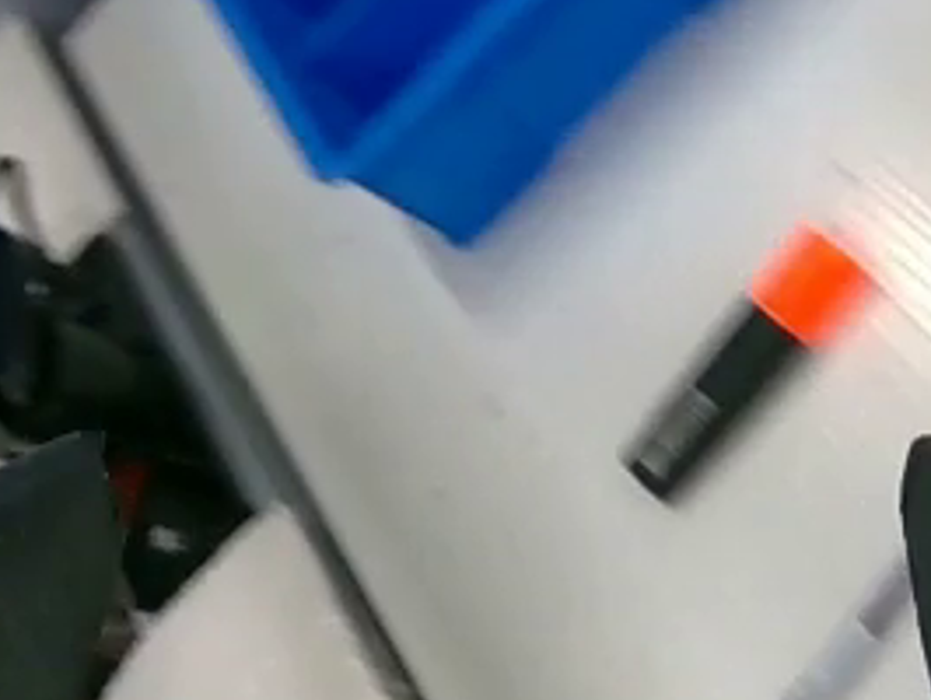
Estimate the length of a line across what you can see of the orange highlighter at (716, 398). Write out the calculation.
True size ≈ 10.6 cm
Endpoints: (641, 485), (846, 250)
Apparent size = √((846 - 641)² + (485 - 250)²) = 312 px
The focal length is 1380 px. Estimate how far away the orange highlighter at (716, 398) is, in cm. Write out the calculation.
Distance from the camera = focal length · true size / apparent size = 1380 · 10.6 / 312 = 46.9 cm
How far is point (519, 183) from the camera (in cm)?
55.3
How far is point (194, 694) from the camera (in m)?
0.558
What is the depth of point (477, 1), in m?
0.585
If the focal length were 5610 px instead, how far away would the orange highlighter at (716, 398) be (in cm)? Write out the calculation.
Distance from the camera = focal length · true size / apparent size = 5610 · 10.6 / 312 = 190.6 cm
